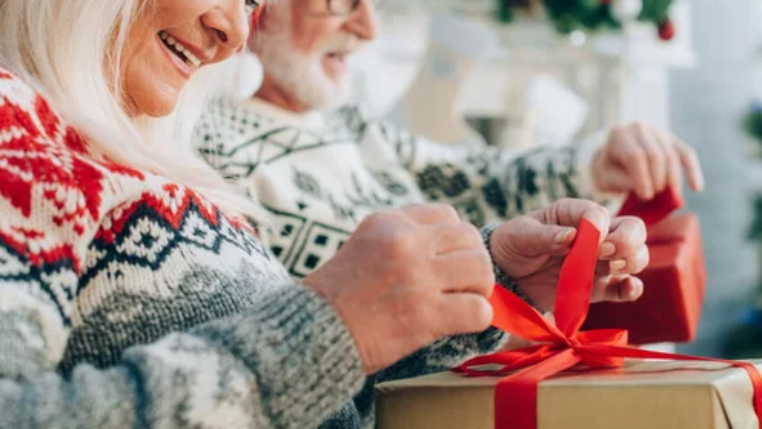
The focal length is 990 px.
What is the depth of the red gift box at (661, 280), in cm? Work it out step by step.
Endpoints: (674, 214), (674, 343)
Real span ≈ 16.1 cm
Apparent span = 343 − 214 = 129 px
Distance from the camera = focal length × real span / apparent span = 990 × 16.1 / 129 = 123.6 cm
